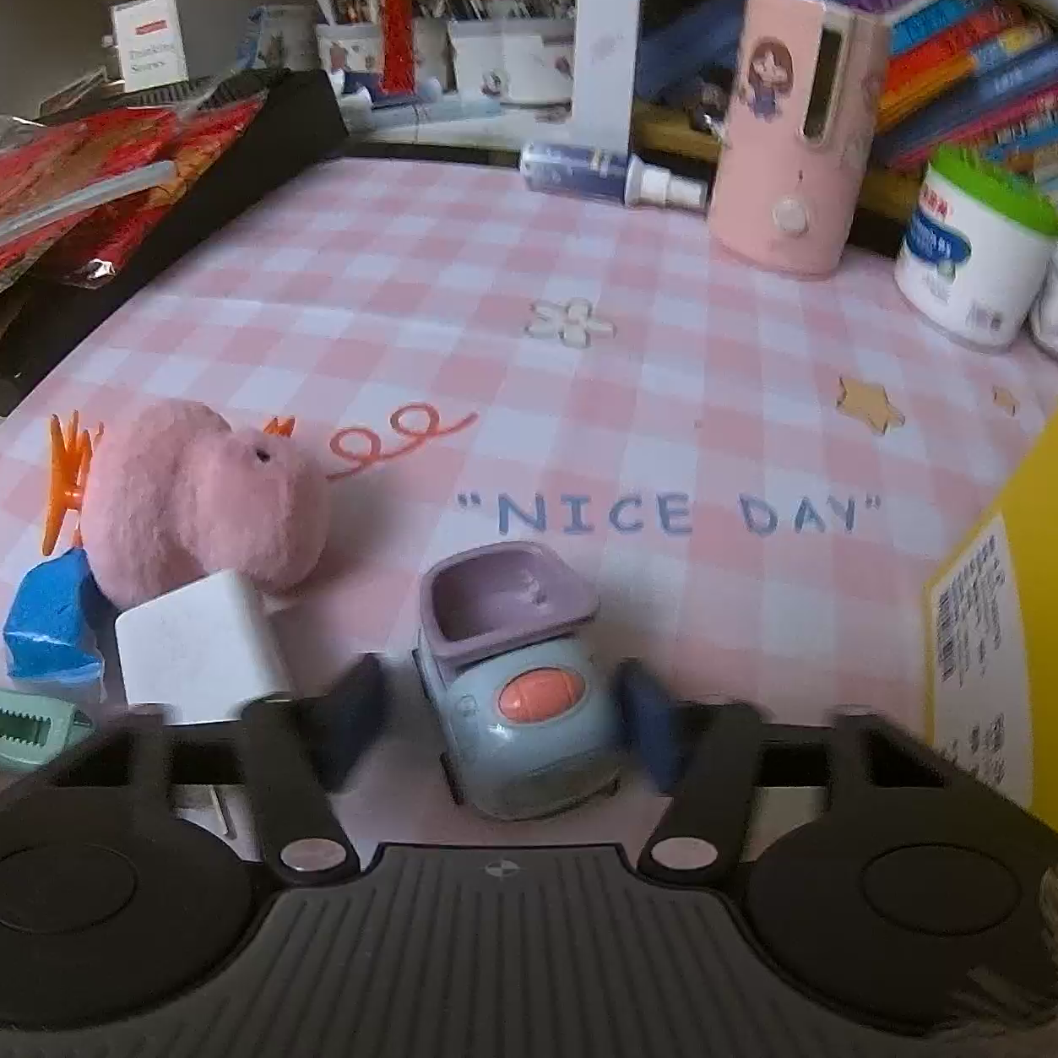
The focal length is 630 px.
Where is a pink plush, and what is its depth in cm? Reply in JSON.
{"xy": [201, 500], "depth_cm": 15.6}
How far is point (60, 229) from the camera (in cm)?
24.9
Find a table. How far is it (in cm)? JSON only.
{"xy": [436, 298], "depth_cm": 28.4}
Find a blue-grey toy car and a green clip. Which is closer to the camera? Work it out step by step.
Blue-grey toy car: pixel (522, 705), depth ~ 11.0 cm
Green clip: pixel (3, 722), depth ~ 13.5 cm
Comparison: 11.0 < 13.5
Closer to the camera: blue-grey toy car
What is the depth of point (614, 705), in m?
0.115
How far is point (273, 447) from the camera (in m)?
0.166
